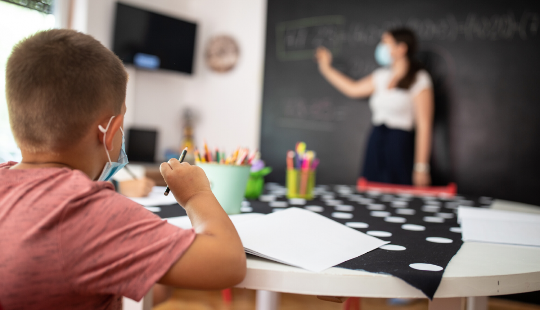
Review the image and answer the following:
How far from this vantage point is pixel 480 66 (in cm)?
226

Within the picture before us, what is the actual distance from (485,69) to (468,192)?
74 cm

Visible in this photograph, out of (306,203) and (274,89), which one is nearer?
(306,203)

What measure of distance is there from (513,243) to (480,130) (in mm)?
1793

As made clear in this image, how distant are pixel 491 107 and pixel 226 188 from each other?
6.60 ft

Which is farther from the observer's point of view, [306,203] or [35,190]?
[306,203]

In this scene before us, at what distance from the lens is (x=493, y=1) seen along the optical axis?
7.38 ft

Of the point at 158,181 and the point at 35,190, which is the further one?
the point at 158,181

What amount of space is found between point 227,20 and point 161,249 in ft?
10.5

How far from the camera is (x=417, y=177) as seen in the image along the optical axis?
237 centimetres

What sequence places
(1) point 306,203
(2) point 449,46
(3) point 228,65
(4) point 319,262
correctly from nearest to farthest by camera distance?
(4) point 319,262 → (1) point 306,203 → (2) point 449,46 → (3) point 228,65

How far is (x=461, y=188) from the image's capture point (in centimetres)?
230

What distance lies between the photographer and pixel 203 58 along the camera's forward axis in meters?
3.45

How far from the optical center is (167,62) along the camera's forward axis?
10.4 feet

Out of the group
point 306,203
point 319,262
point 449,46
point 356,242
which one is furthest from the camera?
point 449,46

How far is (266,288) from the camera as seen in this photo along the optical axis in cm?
50

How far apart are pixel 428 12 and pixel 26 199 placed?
2.59 m

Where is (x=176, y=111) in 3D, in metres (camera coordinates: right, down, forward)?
(-0.85, -0.39, 3.42)

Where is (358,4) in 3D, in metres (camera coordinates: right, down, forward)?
(0.63, -1.07, 2.68)

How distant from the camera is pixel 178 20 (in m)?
3.19

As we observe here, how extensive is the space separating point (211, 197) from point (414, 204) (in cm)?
85

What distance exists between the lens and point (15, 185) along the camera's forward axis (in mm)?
443

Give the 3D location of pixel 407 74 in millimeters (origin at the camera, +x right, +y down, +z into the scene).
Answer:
(854, -501, 2340)
